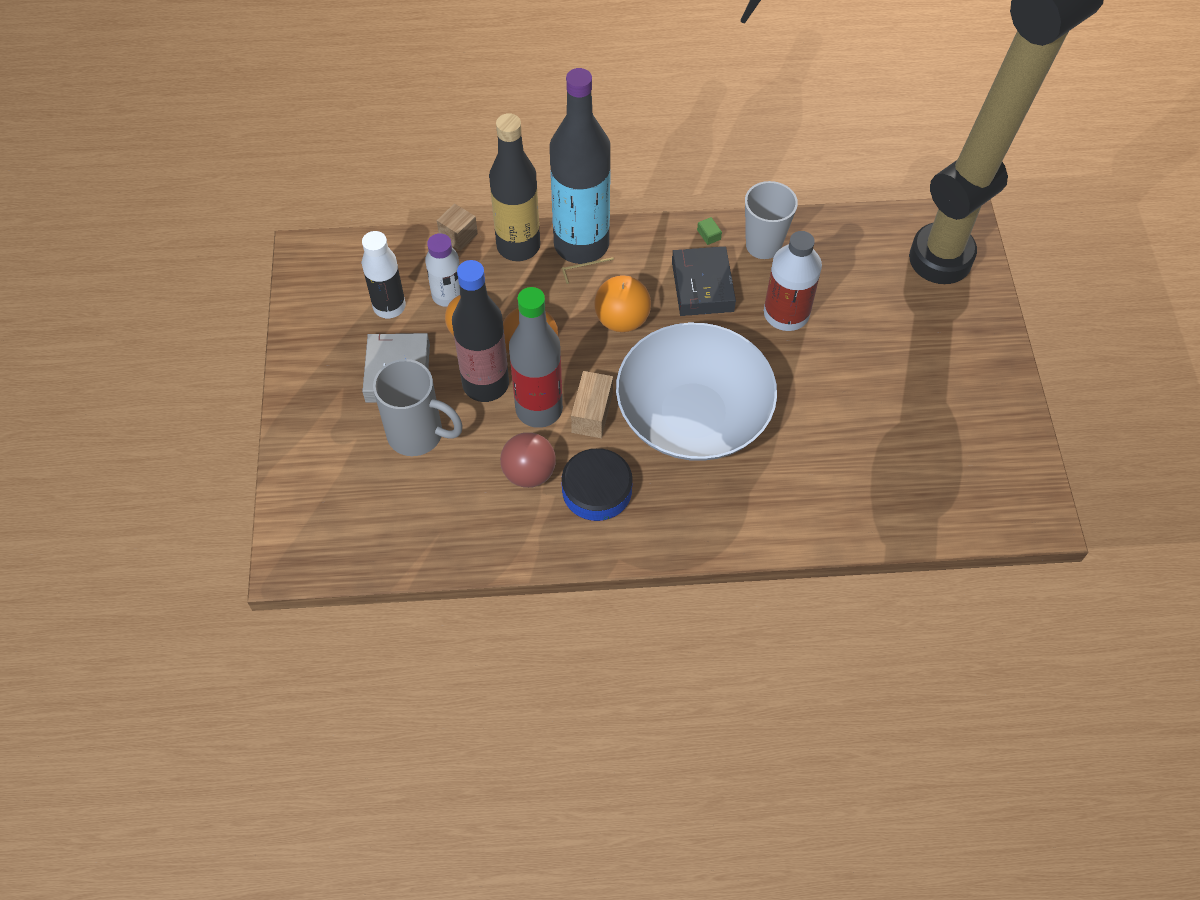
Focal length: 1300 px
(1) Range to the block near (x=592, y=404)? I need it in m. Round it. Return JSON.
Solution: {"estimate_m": 1.6}
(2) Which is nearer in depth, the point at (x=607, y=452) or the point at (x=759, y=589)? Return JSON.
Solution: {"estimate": "point at (x=607, y=452)"}
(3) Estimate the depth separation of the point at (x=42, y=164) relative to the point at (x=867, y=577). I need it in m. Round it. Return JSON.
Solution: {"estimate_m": 0.5}
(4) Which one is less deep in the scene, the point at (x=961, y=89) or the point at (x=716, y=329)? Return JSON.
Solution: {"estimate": "point at (x=716, y=329)"}
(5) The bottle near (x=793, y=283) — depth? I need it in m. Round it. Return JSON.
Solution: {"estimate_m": 1.6}
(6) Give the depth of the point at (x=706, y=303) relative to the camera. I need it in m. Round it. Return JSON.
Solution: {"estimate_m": 1.7}
